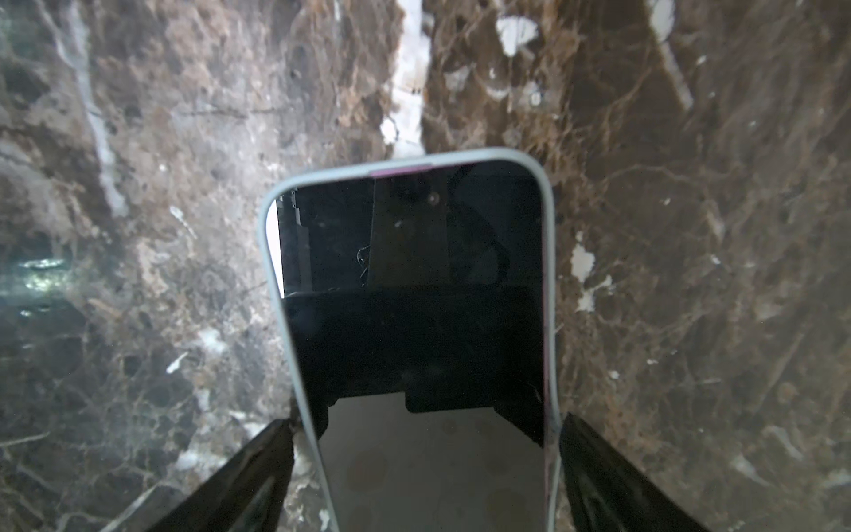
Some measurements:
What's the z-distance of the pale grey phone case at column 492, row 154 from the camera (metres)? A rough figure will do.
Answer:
0.08 m
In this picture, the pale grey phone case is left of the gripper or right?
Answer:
right
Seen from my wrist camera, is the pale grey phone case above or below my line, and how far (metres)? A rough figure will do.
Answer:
0.08 m up
